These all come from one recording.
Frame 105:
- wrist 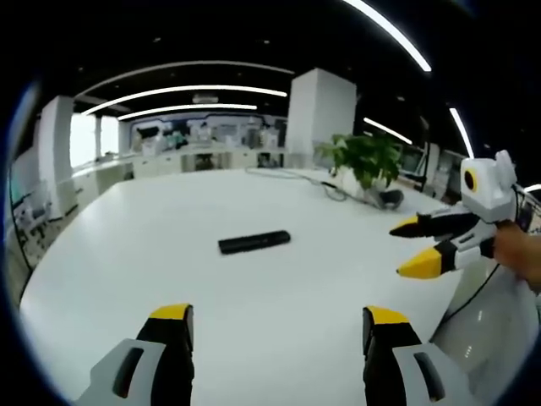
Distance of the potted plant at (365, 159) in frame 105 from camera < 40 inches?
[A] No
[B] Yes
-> [B]
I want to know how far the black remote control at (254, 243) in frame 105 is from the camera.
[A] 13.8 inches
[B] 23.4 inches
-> [A]
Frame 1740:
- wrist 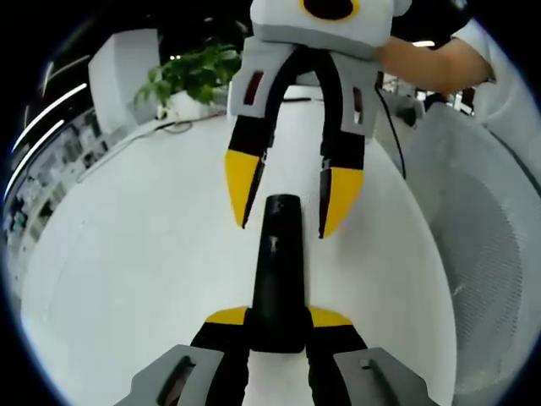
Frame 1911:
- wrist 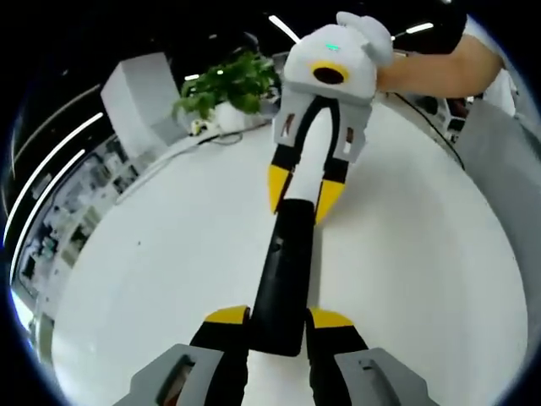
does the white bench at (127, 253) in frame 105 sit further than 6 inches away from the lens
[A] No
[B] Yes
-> [B]
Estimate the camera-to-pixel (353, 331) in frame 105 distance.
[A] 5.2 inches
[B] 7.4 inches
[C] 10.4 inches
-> [B]
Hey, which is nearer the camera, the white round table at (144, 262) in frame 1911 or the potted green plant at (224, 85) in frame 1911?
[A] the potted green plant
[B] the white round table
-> [B]
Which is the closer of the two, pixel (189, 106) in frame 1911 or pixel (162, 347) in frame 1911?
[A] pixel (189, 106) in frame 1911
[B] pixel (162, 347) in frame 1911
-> [B]
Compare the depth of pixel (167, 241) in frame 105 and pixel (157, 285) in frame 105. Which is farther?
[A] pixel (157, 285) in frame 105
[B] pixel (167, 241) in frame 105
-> [B]
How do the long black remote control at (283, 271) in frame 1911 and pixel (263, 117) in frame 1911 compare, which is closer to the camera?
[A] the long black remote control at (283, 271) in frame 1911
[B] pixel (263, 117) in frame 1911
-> [A]
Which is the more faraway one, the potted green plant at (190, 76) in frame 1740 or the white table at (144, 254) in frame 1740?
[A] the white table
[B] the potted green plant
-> [B]
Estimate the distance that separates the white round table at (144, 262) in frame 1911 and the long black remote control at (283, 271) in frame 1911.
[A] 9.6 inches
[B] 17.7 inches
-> [A]
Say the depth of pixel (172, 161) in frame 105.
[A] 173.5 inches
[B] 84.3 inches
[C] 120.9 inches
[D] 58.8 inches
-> [B]
